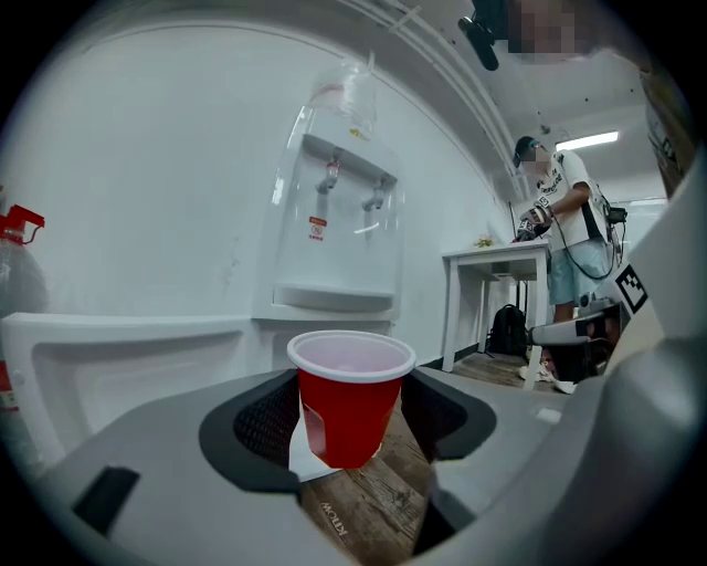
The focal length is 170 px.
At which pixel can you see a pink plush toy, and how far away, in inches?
not in frame
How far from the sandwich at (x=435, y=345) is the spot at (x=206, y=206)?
not visible
How much distance separates the camera from the spot at (x=354, y=430)?
3.1in
what depth is the spot at (x=396, y=210) at
15.0in
